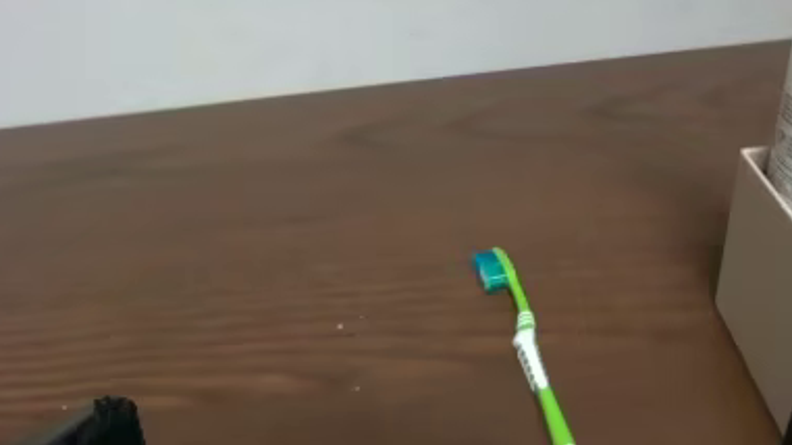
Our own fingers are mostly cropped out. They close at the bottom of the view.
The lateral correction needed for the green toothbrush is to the right.
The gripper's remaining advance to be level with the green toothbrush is 24.6 cm.
